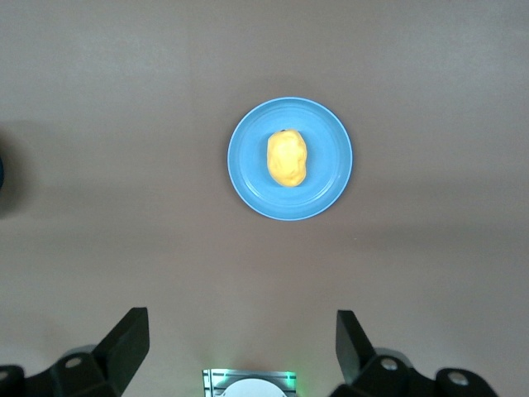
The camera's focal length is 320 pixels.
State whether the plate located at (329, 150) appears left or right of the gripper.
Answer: right
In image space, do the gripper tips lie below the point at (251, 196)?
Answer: yes
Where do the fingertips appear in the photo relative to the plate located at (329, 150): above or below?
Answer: below
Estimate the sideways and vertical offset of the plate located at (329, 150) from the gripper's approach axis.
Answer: right: 11.7 cm, then up: 9.7 cm
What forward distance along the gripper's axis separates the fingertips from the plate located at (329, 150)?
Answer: 37.2 cm
